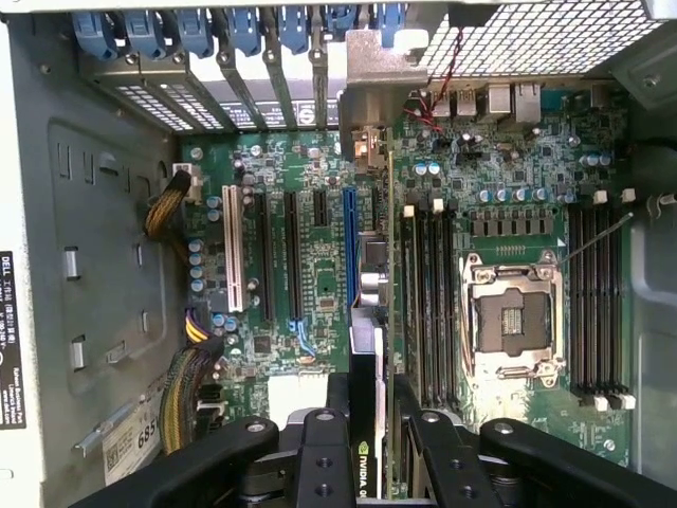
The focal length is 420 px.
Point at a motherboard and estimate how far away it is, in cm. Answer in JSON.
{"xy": [490, 307], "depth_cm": 30.0}
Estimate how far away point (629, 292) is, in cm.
30.5
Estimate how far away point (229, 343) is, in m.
0.30
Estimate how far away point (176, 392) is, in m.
0.22
